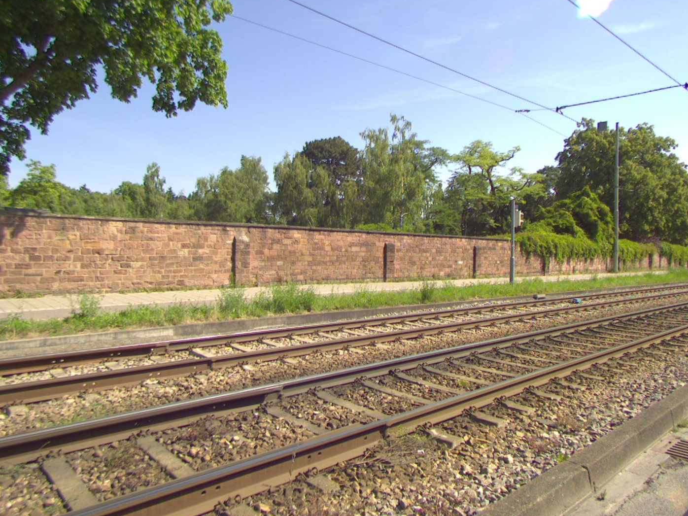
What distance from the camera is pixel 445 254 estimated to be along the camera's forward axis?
23.9 meters

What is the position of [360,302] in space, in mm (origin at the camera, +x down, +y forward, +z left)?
(1027, 11766, -372)

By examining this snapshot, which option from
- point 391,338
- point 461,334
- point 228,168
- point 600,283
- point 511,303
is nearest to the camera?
point 391,338

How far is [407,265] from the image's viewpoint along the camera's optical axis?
21.8 m

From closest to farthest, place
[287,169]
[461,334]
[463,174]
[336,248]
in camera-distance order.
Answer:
[461,334], [336,248], [287,169], [463,174]

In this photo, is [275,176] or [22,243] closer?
[22,243]

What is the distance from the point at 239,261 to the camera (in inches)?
630

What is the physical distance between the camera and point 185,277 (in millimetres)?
14674

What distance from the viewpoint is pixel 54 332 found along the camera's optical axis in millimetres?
7325

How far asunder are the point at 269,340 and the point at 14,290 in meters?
7.44

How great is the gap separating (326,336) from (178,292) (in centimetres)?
625

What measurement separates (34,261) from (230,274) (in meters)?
5.58

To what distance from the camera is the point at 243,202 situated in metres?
65.4

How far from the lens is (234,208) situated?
6668cm

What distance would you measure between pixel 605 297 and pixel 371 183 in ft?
116

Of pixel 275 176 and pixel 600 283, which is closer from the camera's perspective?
pixel 600 283

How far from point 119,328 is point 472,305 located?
8.83m

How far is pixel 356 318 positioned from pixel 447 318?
2808mm

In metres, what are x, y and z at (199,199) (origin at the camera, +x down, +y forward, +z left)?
(-8.41, 71.62, 21.55)

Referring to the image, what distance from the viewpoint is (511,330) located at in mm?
9951

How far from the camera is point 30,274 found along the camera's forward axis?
11.8 m

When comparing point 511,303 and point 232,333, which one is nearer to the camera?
point 232,333

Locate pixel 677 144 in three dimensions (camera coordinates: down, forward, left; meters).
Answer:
(-13.33, 62.25, -40.60)
